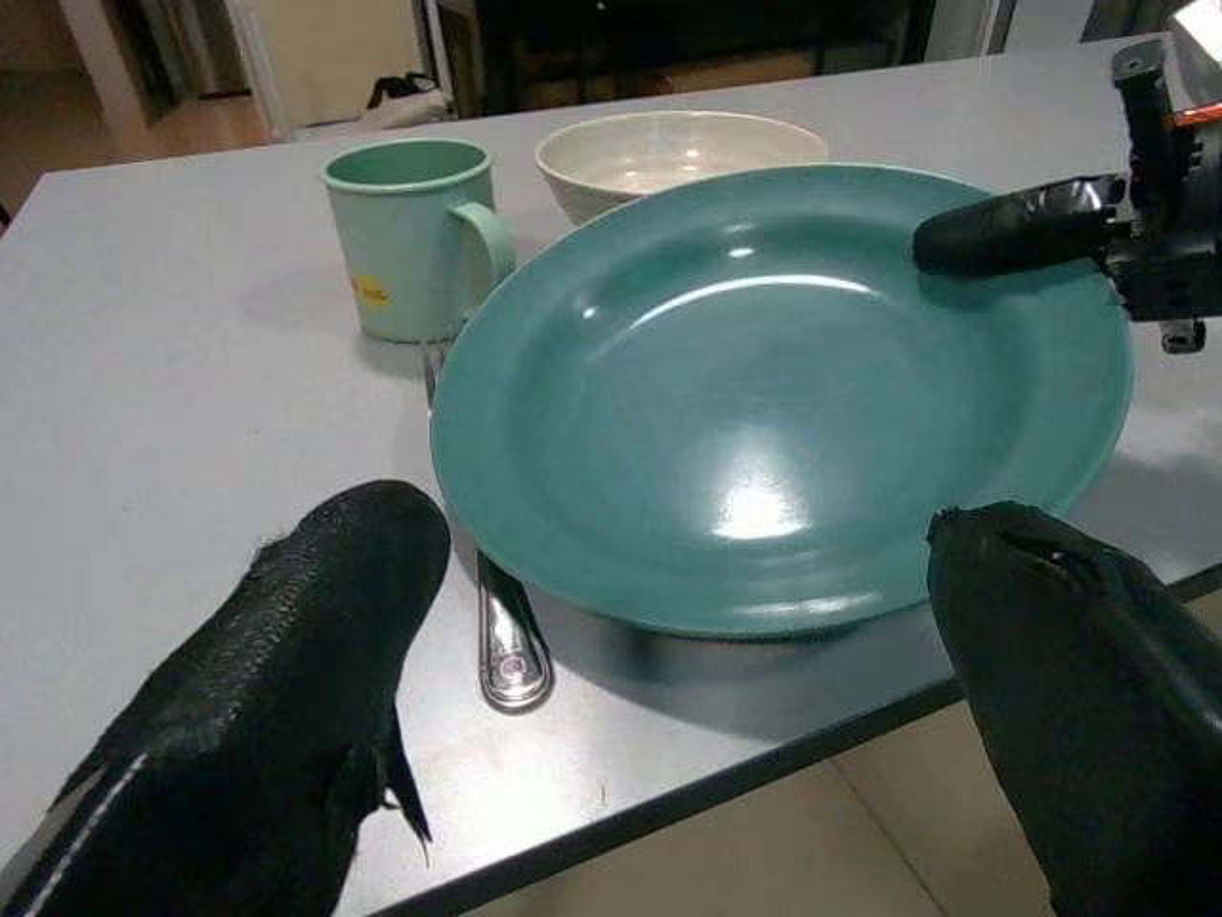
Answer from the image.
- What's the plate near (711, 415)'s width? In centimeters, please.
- Roughly 21.8cm.
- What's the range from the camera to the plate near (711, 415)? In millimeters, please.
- The depth is 285mm.
